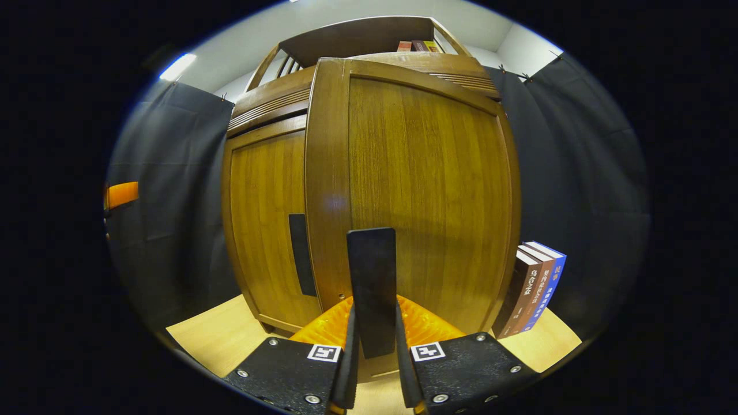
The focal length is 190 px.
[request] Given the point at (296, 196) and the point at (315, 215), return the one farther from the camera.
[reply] The point at (296, 196) lies farther out.
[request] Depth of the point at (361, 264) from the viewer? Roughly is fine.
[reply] Maybe 0.12 m.
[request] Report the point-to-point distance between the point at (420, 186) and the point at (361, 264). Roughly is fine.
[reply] I get 0.12 m.
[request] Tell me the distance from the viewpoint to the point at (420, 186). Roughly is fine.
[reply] Roughly 0.19 m from the viewpoint.
